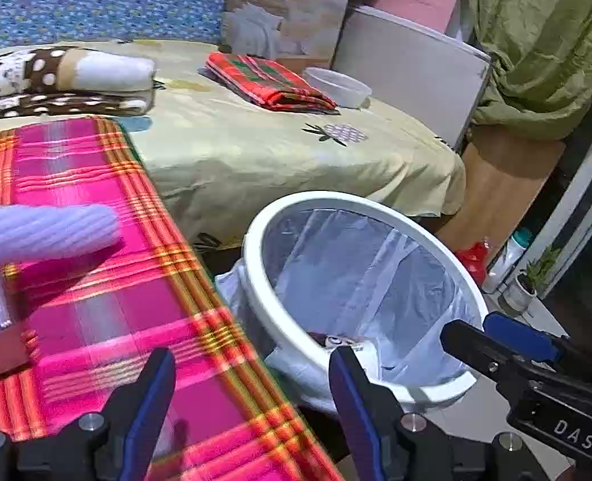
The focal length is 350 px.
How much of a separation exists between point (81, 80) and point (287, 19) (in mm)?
757

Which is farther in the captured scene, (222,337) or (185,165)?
(185,165)

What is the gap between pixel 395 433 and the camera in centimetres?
7.2

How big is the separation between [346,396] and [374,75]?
1341 millimetres

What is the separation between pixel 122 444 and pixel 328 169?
65.7 cm

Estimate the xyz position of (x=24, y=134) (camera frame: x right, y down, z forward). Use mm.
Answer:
(-303, -129, 296)

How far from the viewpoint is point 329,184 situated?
0.702 meters

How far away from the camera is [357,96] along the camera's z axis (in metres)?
1.074

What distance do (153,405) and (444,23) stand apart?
4.386 ft

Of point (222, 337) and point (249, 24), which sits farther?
point (249, 24)

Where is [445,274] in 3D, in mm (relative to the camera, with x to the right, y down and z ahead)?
(167, 35, 363)

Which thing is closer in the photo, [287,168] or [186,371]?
[186,371]

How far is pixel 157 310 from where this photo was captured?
0.664 feet

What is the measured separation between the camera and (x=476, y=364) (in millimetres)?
152

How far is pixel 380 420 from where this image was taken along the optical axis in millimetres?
76

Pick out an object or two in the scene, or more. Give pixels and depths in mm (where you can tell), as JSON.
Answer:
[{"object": "white bowl", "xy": [337, 86]}, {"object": "purple foam net sleeve", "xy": [40, 231]}, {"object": "yellow sheet", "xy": [255, 140], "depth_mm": 633}, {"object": "pink plaid table", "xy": [142, 305], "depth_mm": 201}]

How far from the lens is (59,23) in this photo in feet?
2.864

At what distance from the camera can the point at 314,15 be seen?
3.471 feet
